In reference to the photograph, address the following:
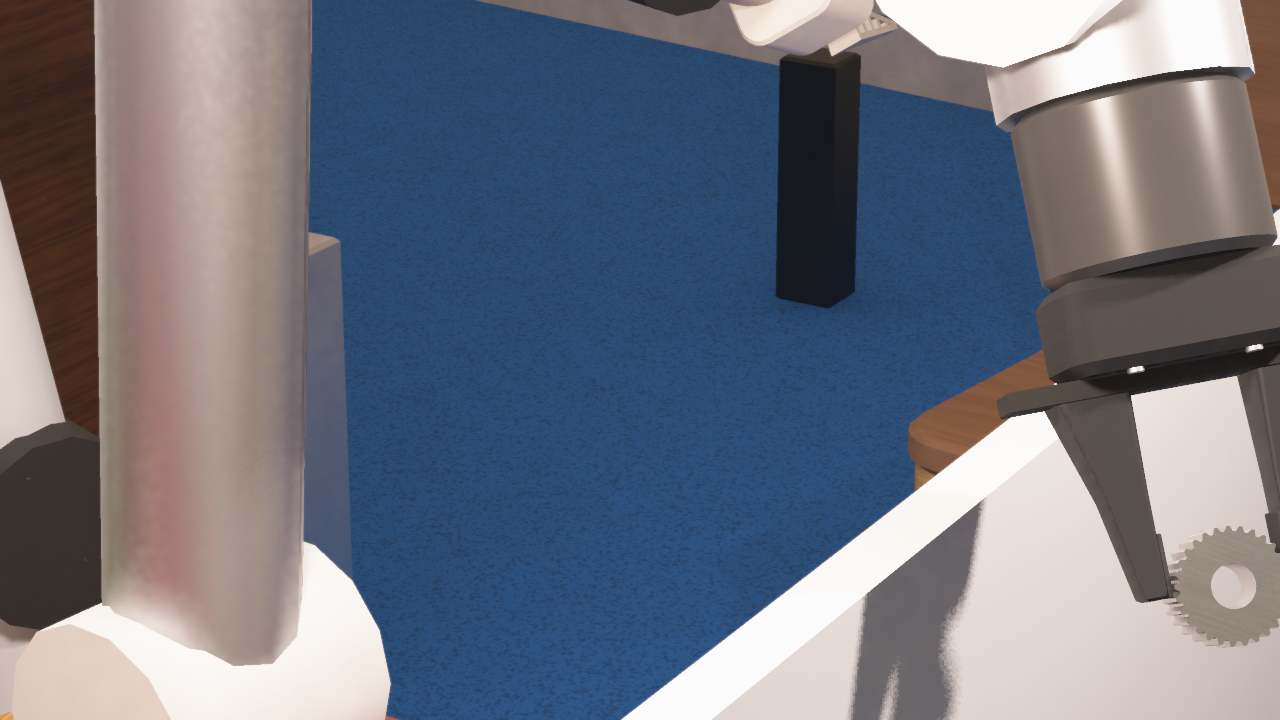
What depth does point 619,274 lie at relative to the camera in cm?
401.9

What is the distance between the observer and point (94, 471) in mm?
1352

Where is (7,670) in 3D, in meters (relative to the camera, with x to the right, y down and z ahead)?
(-0.275, 0.135, 1.377)

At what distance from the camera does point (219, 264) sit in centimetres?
108.7

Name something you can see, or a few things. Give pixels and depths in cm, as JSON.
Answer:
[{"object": "gear", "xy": [1197, 592], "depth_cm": 87.6}]

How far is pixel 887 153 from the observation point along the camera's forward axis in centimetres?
449.1

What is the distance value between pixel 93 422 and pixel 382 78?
6.502ft

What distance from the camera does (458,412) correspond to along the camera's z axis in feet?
11.772

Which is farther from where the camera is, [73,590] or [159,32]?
[73,590]

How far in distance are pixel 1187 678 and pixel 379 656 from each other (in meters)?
0.303

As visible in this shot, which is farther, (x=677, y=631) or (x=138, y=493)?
(x=677, y=631)

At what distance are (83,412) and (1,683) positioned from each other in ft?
5.089

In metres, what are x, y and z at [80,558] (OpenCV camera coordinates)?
(-0.240, 0.085, 1.360)

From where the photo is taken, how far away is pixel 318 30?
5.100 meters

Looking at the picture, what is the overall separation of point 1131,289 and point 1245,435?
0.316 m

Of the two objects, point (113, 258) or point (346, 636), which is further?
point (346, 636)

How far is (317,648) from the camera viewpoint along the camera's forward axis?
3.870 ft

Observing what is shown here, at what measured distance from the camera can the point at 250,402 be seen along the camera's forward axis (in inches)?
43.85
